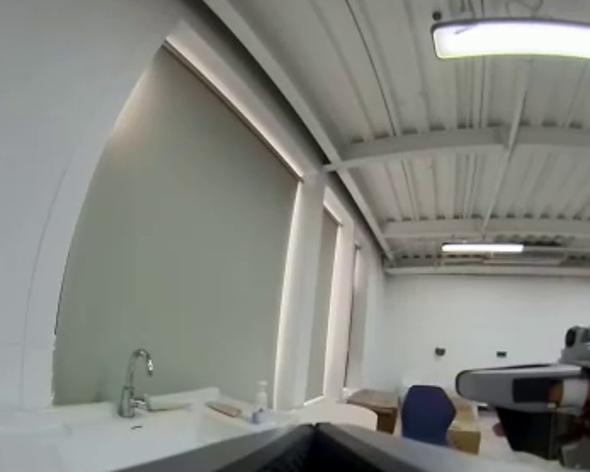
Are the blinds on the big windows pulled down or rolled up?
Pulled down

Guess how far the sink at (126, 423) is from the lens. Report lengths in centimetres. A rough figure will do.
61

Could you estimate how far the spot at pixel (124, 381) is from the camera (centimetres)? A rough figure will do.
83

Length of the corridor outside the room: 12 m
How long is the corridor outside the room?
12 m

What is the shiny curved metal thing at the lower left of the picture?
It is a tap, standing at the back of the sink.

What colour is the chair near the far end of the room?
Dark blue

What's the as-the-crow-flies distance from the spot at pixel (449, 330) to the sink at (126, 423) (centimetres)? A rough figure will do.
461

